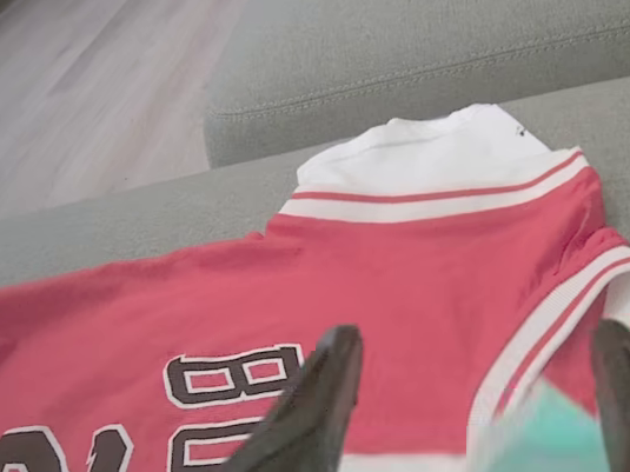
Between the surface at [396, 431] and the surface at [158, 450], the one that lies farther from the camera is the surface at [158, 450].
From where the picture was taken, the surface at [176, 227] is about thirty-seven centimetres away.
Between the surface at [44, 350] and the surface at [521, 81], the more distant from the lens is the surface at [521, 81].
The distance from the camera to the garment at [184, 317] is thirty centimetres.
From the lens, the surface at [132, 148] is about one hundred forty-one centimetres away.
The camera sees the surface at [282, 278] at a depth of twenty-nine centimetres.
